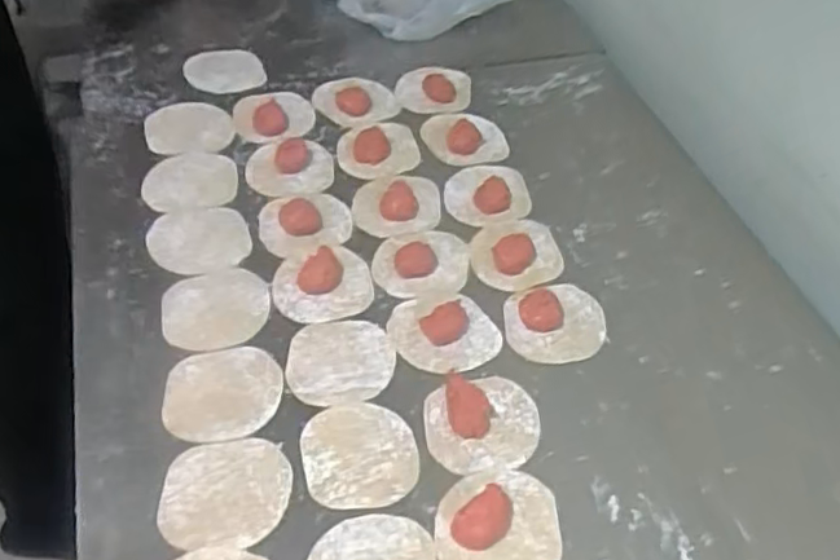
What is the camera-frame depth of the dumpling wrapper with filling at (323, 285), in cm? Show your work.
Edge pixels: (271, 287), (375, 288)
Physical size across the line of sight ~ 8.9 cm
Size in pixels = sqrt((375 - 271)**2 + (288 - 287)**2) = 104 px
Focal length ~ 800 px
Depth = focal length * physical size / size in pixels = 800 * 8.9 / 104 = 68.5 cm
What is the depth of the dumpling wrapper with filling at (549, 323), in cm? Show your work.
Edge pixels: (504, 323), (606, 324)
Physical size across the line of sight ~ 8.6 cm
Size in pixels = sqrt((606 - 504)**2 + (324 - 323)**2) = 102 px
Depth = focal length * physical size / size in pixels = 800 * 8.6 / 102 = 67.5 cm
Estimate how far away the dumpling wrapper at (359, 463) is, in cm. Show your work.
Edge pixels: (300, 455), (420, 455)
Physical size across the line of sight ~ 8.6 cm
Size in pixels = 420 - 300 = 120 px
Depth = focal length * physical size / size in pixels = 800 * 8.6 / 120 = 57.3 cm
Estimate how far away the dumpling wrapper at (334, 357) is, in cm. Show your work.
Edge pixels: (286, 362), (397, 362)
Physical size across the line of sight ~ 8.8 cm
Size in pixels = 397 - 286 = 111 px
Depth = focal length * physical size / size in pixels = 800 * 8.8 / 111 = 63.4 cm
